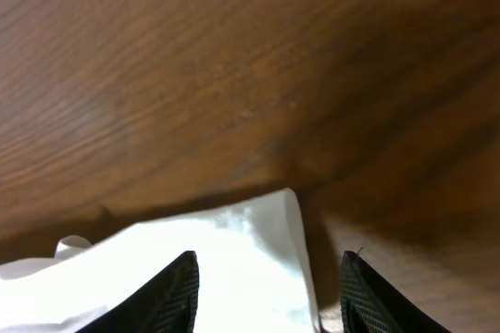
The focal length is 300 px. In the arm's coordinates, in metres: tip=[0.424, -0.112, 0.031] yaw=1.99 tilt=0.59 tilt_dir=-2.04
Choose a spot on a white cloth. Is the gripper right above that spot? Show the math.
White cloth: pixel (43, 295)
Where the gripper would land: (304, 246)
Gap right in the picture ≈ -0.169 m
Gap up in the picture ≈ -0.047 m
Picture right, in the arm's axes = (cos(yaw), sin(yaw)) = (cos(1.99), sin(1.99)) = (-0.407, 0.913)
Picture up, in the arm's axes = (-sin(yaw), cos(yaw)) = (-0.913, -0.407)
Move = gap right × picture right + gap up × picture up = -0.169 × (-0.407, 0.913) + (-0.047) × (-0.913, -0.407) = (0.112, -0.135) m
Goal = tip + move = (0.424, -0.112) + (0.112, -0.135) = (0.536, -0.247) m
Length of the move = √(0.112² + (-0.135)²) = 0.175 m
Lined up (within 0.02 m)? 0.175 ≥ 0.02, so no
